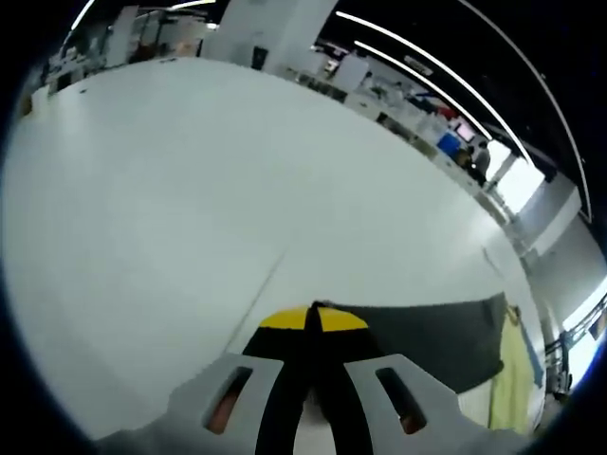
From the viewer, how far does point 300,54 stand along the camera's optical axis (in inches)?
68.46

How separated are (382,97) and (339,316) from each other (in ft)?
19.436

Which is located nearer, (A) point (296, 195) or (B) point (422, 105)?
(A) point (296, 195)

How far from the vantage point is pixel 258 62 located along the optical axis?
5.311 ft

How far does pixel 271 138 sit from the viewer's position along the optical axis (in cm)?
28.0

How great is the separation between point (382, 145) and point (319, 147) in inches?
11.91

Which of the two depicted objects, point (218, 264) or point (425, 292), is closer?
point (218, 264)

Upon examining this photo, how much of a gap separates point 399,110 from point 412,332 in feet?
7.552

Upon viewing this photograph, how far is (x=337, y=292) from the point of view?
148 mm

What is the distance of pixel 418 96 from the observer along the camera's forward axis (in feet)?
14.832

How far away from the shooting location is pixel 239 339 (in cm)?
9.8

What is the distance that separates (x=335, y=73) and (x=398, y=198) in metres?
2.142

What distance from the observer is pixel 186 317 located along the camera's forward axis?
3.62 inches

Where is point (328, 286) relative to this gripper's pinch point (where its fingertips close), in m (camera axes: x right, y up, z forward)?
(0.015, 0.001, 0.025)

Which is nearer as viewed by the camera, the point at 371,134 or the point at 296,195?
the point at 296,195

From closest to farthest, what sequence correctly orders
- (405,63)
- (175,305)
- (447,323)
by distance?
(175,305) → (447,323) → (405,63)

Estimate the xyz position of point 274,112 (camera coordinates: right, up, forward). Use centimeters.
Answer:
(-7.9, 23.0, 37.3)

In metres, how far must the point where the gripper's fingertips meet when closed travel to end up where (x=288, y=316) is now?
0.028

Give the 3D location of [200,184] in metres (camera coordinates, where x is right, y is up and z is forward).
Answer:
(-0.104, 0.035, 0.165)

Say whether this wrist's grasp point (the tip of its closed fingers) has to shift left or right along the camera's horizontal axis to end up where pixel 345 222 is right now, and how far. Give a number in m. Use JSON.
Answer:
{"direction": "right", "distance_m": 0.038}

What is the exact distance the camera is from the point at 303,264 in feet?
0.506

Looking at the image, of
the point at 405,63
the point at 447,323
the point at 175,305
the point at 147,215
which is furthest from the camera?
the point at 405,63

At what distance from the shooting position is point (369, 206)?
257 millimetres

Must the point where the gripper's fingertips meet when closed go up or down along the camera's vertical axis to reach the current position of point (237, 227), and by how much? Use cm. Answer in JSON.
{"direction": "up", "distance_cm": 4.6}

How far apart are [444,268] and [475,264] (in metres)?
0.158

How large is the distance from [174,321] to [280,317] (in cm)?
6.5

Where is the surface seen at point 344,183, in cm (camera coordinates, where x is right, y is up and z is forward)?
(4.5, 5.3, 26.9)
